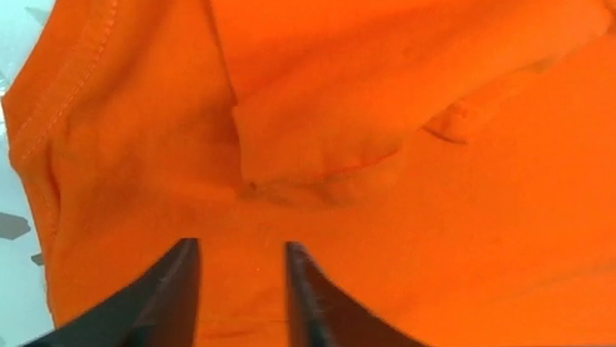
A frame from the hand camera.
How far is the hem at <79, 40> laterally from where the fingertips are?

Close to 0.064 m left.

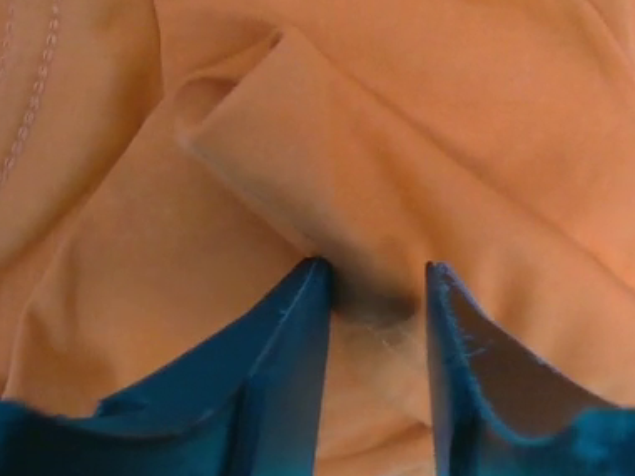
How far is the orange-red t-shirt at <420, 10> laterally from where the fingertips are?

Close to 0.011 m right.

